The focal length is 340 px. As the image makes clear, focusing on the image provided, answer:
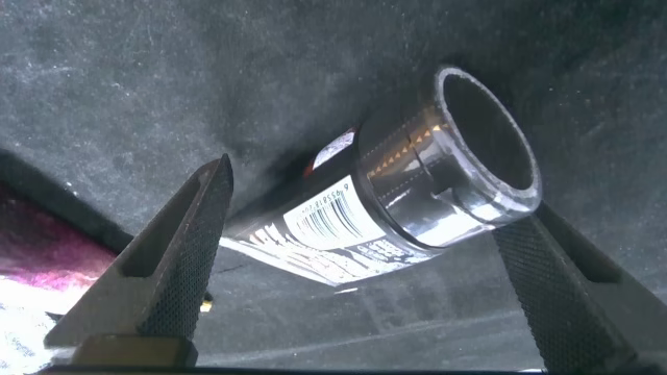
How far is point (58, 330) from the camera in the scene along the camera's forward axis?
2.62 inches

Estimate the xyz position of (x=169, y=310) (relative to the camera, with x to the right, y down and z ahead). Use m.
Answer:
(-0.037, 0.028, 0.078)

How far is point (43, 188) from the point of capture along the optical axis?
0.491 ft

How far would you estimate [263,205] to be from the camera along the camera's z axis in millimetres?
134

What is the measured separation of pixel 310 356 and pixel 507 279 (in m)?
0.17

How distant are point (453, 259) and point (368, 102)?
0.10m

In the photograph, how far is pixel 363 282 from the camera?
0.637 feet

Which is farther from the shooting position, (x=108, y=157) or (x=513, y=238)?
(x=108, y=157)

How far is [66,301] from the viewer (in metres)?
0.15

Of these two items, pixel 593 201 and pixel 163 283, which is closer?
pixel 163 283

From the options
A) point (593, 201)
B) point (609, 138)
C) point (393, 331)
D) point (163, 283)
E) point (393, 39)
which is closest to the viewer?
point (163, 283)

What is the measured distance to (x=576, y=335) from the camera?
0.08 m

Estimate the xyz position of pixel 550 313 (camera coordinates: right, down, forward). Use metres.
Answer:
(0.056, 0.031, 0.085)

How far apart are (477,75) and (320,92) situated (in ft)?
0.16

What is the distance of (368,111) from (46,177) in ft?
0.46

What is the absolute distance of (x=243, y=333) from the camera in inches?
9.84

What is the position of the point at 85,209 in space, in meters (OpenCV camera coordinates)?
(-0.116, 0.009, 0.159)

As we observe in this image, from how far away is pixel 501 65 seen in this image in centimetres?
10.2

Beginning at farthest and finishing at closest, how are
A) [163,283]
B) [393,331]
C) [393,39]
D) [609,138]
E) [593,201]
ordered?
[393,331]
[593,201]
[609,138]
[393,39]
[163,283]

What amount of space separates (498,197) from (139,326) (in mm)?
81

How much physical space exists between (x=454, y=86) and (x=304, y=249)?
0.07 metres

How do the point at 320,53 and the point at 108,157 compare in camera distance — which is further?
the point at 108,157

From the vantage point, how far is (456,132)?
76 mm
